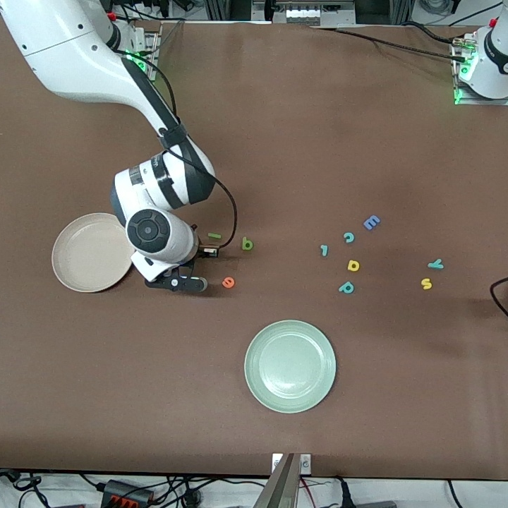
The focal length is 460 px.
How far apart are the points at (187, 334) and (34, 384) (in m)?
0.345
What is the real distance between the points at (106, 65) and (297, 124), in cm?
62.0
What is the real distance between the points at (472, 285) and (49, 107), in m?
1.198
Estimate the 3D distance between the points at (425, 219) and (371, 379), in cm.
41.6
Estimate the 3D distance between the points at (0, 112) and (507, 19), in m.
1.314
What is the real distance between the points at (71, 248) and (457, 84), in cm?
110.9
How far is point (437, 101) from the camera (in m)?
1.259
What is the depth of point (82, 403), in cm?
100.3
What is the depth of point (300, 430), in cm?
99.1
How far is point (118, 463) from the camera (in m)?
0.964
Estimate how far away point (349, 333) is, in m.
1.056
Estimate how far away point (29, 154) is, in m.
1.209
